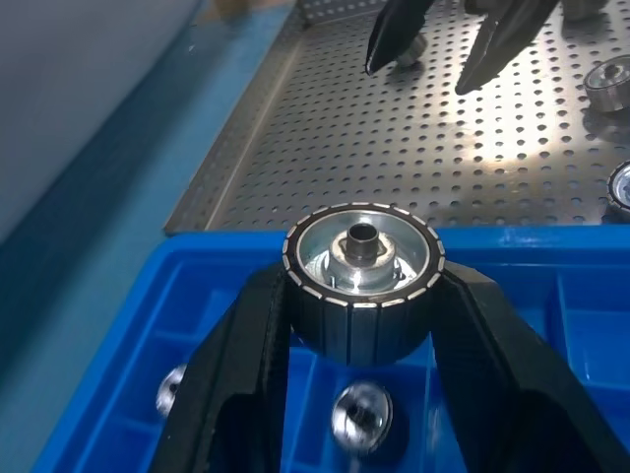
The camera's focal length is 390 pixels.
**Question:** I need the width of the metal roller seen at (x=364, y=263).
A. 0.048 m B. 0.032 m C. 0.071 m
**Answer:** B.

